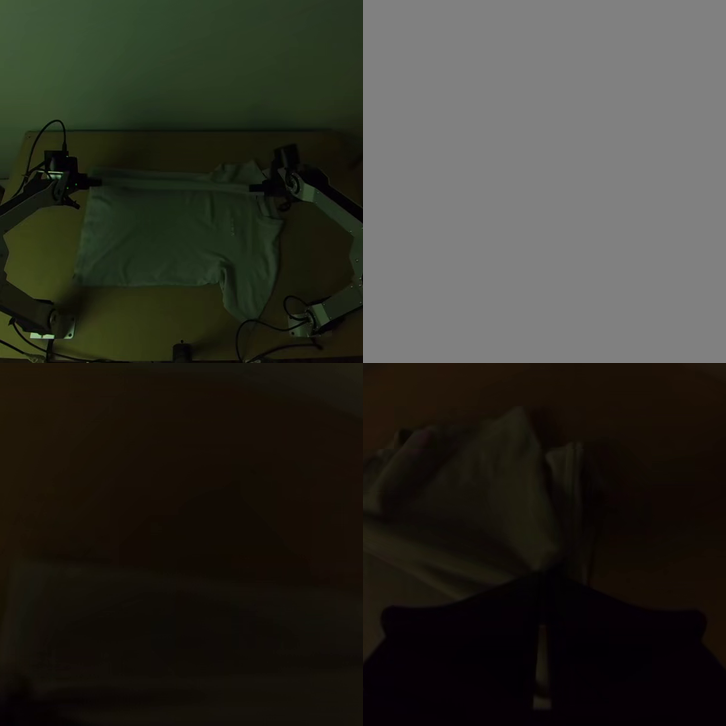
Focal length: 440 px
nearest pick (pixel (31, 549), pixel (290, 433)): pixel (31, 549)
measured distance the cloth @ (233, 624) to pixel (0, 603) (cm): 10.1
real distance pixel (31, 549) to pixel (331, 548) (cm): 18.5
